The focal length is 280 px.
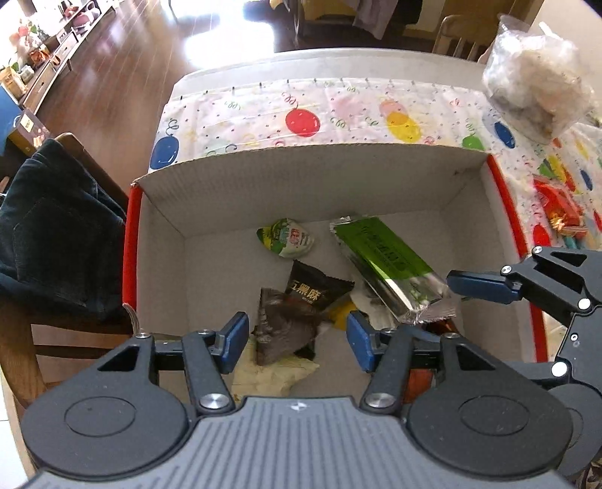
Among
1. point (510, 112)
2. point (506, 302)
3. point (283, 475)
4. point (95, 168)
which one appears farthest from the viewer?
point (95, 168)

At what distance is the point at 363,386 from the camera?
225 mm

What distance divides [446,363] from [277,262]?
19.9cm

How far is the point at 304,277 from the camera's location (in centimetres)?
23.0

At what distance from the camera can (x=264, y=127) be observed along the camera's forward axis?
31.4 centimetres

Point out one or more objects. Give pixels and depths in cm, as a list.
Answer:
- pale yellow packet [271,374]: 18.9 cm
- brown chocolate bag [282,327]: 20.2 cm
- small green-white packet [287,239]: 25.1 cm
- white cardboard box [309,173]: 20.2 cm
- green bar packet [383,259]: 21.6 cm
- dark jacket [56,233]: 32.4 cm

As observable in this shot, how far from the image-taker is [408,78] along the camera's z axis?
1.162 ft

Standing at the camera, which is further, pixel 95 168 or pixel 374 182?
pixel 95 168

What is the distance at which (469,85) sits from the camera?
362 millimetres

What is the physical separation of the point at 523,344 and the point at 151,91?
195.3cm

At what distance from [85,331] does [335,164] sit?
20.60 inches

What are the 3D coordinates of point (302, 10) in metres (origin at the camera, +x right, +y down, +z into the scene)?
(0.026, -1.493, 1.277)

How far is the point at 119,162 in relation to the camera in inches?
47.76

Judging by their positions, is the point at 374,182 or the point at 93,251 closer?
the point at 374,182

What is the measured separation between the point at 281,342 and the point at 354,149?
0.14 m

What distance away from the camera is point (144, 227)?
177 mm

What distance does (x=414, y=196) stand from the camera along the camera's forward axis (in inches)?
9.56

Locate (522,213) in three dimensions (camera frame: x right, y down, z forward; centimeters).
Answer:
(29.9, -4.9, 28.5)
